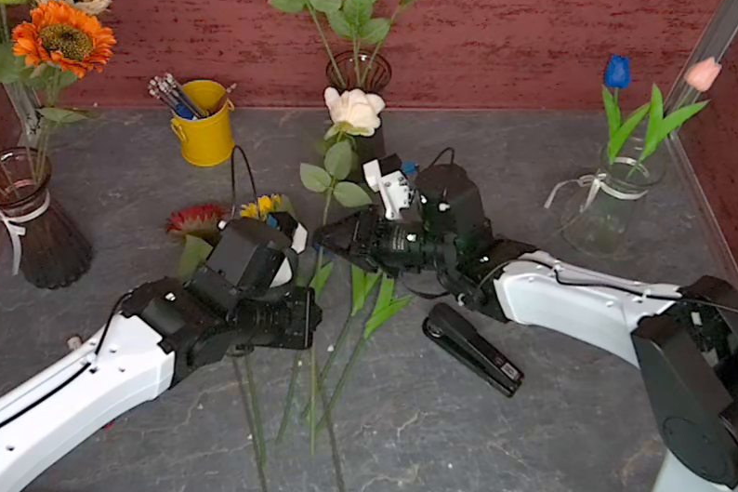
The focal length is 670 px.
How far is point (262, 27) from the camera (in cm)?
113.0
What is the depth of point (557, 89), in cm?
124.5
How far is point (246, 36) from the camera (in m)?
1.144
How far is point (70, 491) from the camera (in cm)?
82.5
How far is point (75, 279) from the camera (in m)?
0.999
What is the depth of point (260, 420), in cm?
88.2
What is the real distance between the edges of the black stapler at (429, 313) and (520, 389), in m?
0.152
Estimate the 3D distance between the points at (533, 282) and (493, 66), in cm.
63.9
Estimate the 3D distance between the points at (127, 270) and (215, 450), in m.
0.309
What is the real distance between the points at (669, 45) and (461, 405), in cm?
72.3
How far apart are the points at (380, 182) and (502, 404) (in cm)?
34.7
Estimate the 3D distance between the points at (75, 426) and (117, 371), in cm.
4.7
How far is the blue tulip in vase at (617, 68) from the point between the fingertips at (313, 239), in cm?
46.0
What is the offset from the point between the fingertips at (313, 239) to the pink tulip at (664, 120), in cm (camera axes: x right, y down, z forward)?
47.8, -15.7, 5.6
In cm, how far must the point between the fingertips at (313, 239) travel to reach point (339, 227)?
4.5
